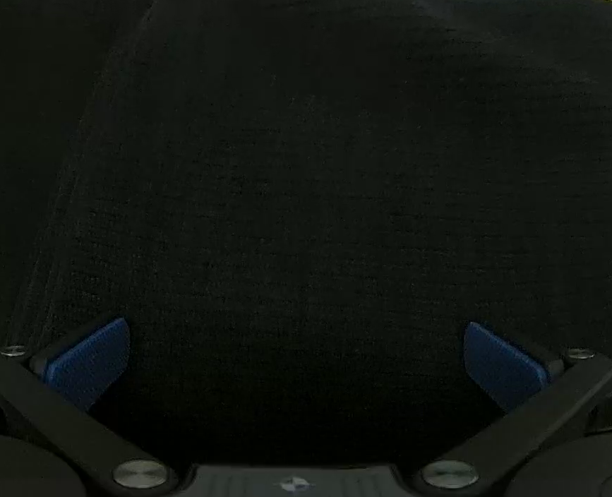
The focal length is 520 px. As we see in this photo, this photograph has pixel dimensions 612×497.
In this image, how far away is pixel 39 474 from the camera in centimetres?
5.4

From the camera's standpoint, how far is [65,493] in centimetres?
5.2

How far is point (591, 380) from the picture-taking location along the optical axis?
8.0 cm

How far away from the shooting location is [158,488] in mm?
57

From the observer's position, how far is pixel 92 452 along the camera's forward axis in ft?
0.205

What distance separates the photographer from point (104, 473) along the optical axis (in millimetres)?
59

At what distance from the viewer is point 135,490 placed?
2.21 inches
